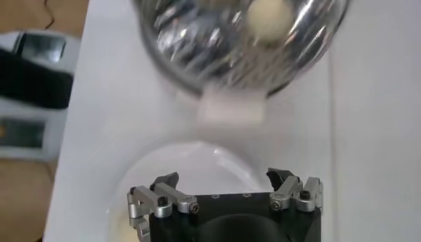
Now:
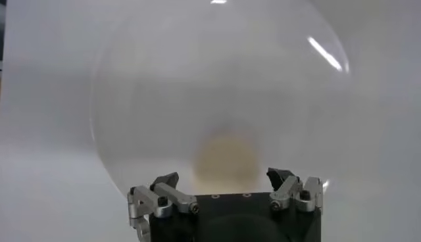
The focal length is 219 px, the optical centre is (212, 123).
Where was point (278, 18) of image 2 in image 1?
[214, 171]
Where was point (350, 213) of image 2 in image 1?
out of view
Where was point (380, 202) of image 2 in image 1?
out of view
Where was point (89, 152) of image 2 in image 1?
out of view
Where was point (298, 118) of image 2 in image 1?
hidden
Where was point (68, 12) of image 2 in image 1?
[92, 171]
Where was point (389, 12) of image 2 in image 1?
[283, 160]
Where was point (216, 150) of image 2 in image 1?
out of view
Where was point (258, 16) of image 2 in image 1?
[203, 171]
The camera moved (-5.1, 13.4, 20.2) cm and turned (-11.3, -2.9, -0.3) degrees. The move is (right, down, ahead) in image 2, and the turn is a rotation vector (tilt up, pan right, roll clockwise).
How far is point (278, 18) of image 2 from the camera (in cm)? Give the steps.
Match in image 1: (214, 171)
Lens distortion: small
Corrected for the turn = (214, 171) rotated by (11.3, 2.9, 0.3) degrees = (225, 127)
Parallax in y = 127 − 18 = 109 px
Pixels from centre = 127 − 123 = 4 px
Depth = (focal length × move down − pixels from centre × move ahead) / parallax = (219 × 13.4 − 4 × 20.2) / 109 = (2934.6 − 80.8) / 109 = 2853.8 / 109 = 26.2 cm
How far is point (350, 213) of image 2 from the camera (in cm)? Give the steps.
Match in image 1: out of view, so can't triangulate
Estimated depth ≈ 28.3 cm
